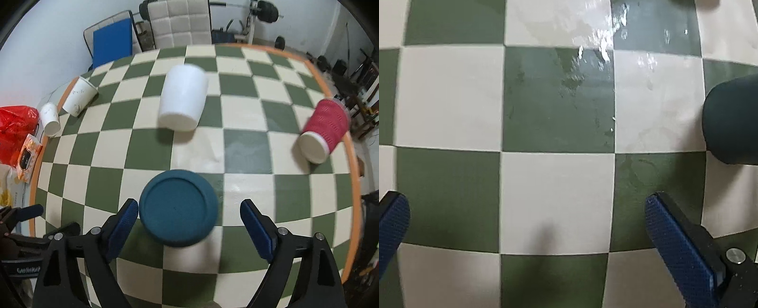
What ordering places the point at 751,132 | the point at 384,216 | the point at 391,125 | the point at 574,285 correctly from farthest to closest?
1. the point at 574,285
2. the point at 391,125
3. the point at 751,132
4. the point at 384,216

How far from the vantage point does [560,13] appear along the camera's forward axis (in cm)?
19.8

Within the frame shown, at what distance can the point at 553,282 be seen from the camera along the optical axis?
207 mm

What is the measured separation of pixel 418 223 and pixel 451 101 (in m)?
0.095

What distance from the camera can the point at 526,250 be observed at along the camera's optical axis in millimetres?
203

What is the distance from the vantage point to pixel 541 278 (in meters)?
0.205

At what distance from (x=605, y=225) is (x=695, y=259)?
5.19 inches

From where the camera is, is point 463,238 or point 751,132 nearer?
point 751,132

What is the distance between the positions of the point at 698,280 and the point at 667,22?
20.0 cm

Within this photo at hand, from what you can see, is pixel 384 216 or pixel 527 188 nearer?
pixel 384 216

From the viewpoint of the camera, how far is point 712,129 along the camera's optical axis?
206 mm

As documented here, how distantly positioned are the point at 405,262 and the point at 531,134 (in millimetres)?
141

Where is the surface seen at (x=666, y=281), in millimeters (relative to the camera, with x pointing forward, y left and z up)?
(220, -85, -109)

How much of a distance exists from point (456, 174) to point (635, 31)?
0.556 feet

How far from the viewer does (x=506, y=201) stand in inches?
7.84

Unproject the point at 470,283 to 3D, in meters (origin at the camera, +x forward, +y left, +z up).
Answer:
(0.198, 0.070, -0.101)

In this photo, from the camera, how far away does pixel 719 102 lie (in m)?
0.199

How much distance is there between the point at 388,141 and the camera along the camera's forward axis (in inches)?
7.27

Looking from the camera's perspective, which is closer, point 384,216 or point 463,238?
point 384,216

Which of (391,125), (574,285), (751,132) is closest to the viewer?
(751,132)

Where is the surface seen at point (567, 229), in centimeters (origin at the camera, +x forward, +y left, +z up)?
(20.6, 0.0, -5.5)

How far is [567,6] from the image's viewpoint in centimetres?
19.8

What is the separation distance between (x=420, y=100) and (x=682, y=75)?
20.0 cm
